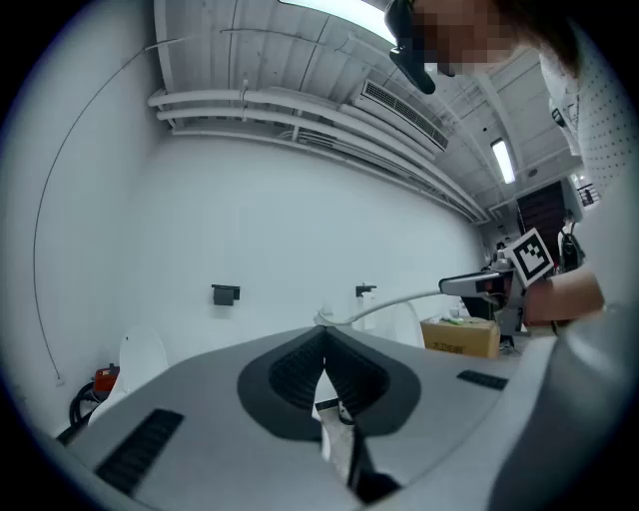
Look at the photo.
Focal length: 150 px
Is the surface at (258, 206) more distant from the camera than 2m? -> No
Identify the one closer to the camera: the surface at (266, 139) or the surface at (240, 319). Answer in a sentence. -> Out of the surface at (266, 139) and the surface at (240, 319), closest to the camera is the surface at (240, 319).
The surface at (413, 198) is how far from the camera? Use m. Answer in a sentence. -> From the viewpoint of this photo, the surface at (413, 198) is 2.026m away.
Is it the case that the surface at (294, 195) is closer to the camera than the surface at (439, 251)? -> Yes
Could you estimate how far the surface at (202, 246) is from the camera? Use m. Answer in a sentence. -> The depth of the surface at (202, 246) is 0.924m.
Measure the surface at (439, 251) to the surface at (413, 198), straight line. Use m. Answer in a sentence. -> Taking depth into account, the surface at (439, 251) and the surface at (413, 198) are 0.930m apart.
